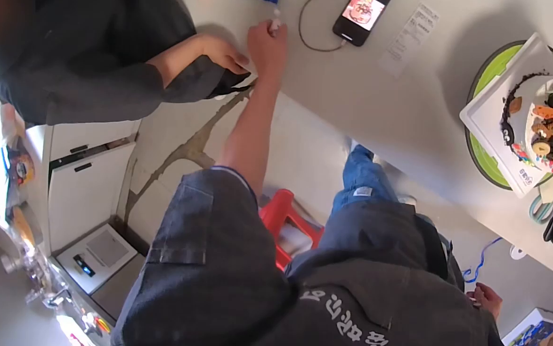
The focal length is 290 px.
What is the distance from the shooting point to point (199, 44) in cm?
55.8

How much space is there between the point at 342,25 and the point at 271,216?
0.968m

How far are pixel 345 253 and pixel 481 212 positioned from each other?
1.469 ft

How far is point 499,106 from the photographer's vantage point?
0.375 metres

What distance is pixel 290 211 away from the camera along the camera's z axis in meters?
1.431

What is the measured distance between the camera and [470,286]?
1504 mm

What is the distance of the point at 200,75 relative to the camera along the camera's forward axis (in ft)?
2.214

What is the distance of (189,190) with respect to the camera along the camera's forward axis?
310mm

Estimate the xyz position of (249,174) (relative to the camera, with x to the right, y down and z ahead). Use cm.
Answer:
(-3.9, 0.2, 41.3)

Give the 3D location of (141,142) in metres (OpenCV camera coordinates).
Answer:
(-0.872, -0.158, 1.719)

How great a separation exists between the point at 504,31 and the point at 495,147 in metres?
0.284

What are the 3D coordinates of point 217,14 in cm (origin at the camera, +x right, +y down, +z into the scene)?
(-15.3, -36.3, 60.2)

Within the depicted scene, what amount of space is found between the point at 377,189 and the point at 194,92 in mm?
498

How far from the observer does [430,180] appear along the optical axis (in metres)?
0.586

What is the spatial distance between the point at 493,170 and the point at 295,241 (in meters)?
1.209

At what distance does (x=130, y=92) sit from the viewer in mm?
480

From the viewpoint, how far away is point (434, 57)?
498 mm
